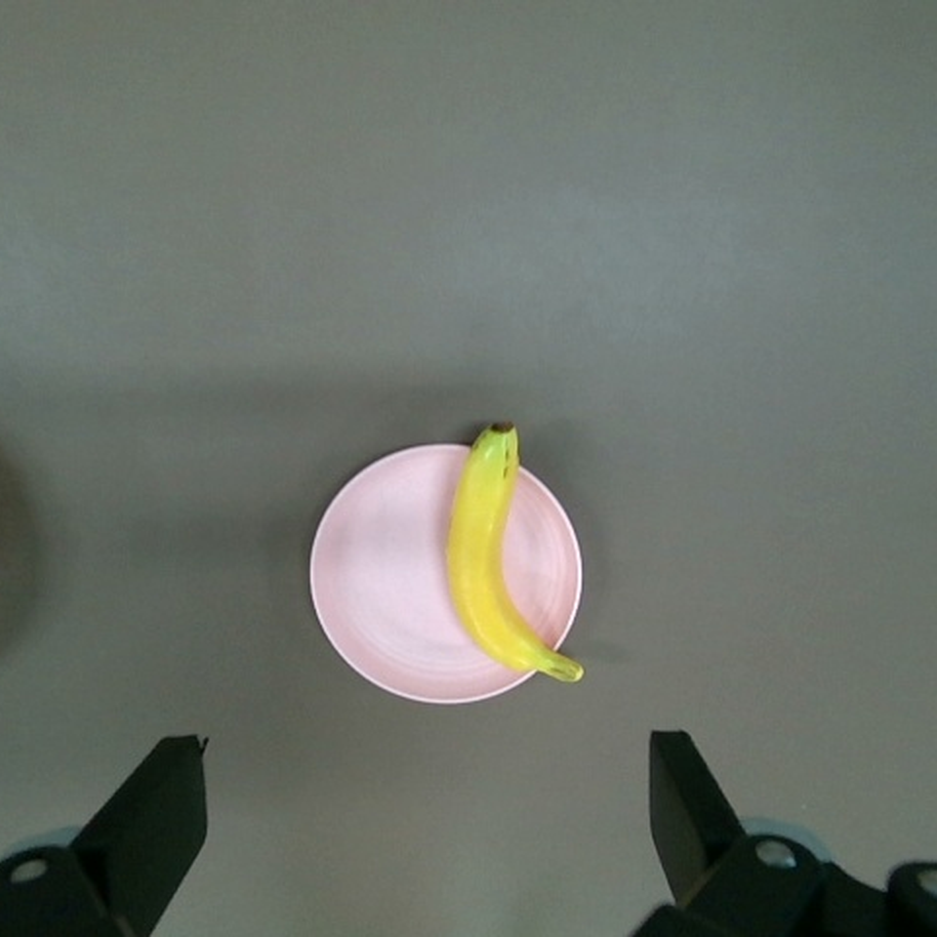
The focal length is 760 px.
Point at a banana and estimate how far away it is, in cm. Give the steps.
Pixel: (492, 619)
Edge pixels: (468, 457), (527, 670)
Size in pixels = sqrt((527 - 468)**2 + (670 - 457)**2) = 221 px
Real size ~ 16.5 cm
Depth = focal length * real size / size in pixels = 760 * 16.5 / 221 = 56.7 cm
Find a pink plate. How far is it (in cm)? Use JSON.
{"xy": [387, 615], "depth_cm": 57.5}
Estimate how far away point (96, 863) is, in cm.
11.2
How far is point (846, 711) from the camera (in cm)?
59.9
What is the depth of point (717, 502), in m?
0.564
